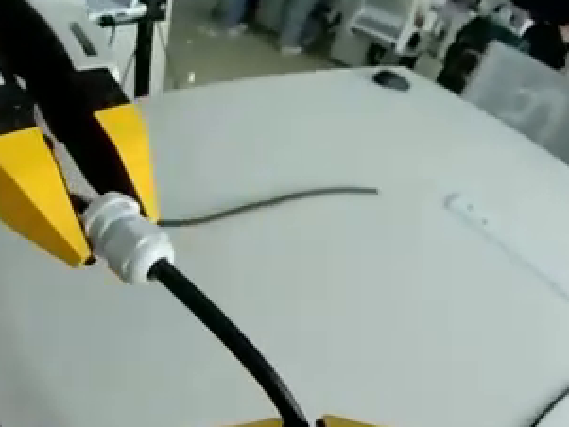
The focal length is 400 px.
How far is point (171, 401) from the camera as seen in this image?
25.4cm

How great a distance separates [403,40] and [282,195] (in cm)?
267.9

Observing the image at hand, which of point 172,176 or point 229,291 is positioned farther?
point 172,176

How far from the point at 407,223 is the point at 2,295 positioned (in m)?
0.45

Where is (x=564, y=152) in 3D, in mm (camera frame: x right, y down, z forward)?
(775, -178, 908)

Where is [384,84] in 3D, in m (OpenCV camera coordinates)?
(0.243, -0.317, 0.920)

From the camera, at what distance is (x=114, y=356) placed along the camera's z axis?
0.27 meters

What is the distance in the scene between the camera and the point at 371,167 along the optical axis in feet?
1.91

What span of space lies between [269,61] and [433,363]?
10.973 ft

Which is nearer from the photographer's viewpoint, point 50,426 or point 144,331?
point 50,426

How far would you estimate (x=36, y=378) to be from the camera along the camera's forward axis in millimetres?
236

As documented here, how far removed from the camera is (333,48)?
11.354 ft

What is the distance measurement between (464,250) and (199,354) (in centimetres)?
34.9

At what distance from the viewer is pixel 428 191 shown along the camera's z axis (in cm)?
56.5

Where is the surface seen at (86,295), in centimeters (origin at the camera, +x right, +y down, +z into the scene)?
(-16.9, 6.9, 30.5)

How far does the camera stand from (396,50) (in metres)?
2.71

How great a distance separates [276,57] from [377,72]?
8.984ft

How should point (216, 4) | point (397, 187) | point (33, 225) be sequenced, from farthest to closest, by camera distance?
point (216, 4) > point (397, 187) > point (33, 225)

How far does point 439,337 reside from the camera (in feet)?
1.15

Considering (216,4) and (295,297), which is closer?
(295,297)

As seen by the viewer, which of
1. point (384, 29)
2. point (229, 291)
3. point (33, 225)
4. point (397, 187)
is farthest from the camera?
point (384, 29)

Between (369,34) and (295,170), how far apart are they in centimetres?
263.7

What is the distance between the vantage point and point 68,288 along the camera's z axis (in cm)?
30.7
